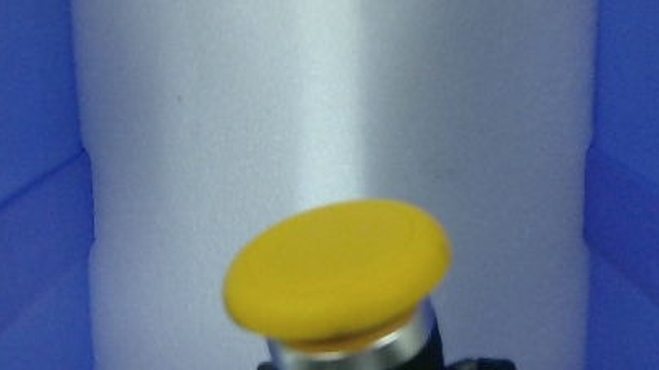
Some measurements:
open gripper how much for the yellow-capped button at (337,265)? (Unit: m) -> Around 0.039 m
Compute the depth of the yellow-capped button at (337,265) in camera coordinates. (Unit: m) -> Around 0.133 m
